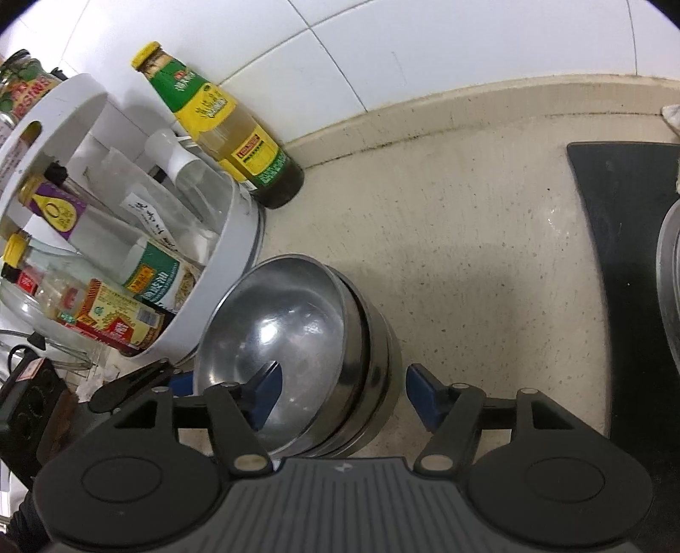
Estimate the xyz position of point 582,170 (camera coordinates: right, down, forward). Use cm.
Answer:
(20.0, -10.5, 19.3)

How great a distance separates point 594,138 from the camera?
0.20 m

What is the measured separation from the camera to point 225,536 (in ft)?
0.12

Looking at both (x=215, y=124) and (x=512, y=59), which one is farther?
(x=215, y=124)

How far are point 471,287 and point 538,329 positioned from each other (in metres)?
0.06

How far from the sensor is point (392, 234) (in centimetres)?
27.3

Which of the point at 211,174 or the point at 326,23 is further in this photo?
the point at 211,174

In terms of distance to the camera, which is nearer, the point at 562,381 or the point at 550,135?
the point at 562,381

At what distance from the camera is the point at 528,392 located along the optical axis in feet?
0.27

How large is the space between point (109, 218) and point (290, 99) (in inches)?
9.53

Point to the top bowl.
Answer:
[281, 335]

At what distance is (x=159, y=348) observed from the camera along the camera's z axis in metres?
0.30

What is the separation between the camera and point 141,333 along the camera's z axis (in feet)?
0.98

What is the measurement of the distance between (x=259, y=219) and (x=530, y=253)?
0.31 metres

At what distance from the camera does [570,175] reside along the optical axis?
203 millimetres

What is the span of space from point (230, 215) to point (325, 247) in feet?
0.38

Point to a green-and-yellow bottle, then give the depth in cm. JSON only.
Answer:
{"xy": [225, 126], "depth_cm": 28.6}

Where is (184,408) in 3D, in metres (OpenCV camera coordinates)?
(-0.048, 0.034, 0.082)

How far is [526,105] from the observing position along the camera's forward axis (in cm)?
23.9
